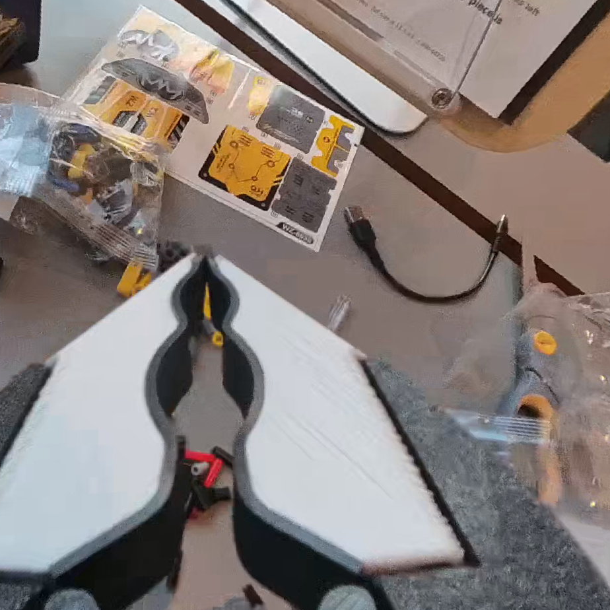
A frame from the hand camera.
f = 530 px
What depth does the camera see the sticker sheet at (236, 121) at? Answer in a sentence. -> Relative to the camera, the sticker sheet at (236, 121) sits at a depth of 37.3 centimetres.
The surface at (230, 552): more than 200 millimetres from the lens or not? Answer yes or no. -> yes
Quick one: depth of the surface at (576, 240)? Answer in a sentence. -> The surface at (576, 240) appears at a camera distance of 46.8 centimetres.
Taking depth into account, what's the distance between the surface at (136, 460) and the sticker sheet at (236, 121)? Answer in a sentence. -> The actual distance between the surface at (136, 460) and the sticker sheet at (236, 121) is close to 33.6 centimetres.
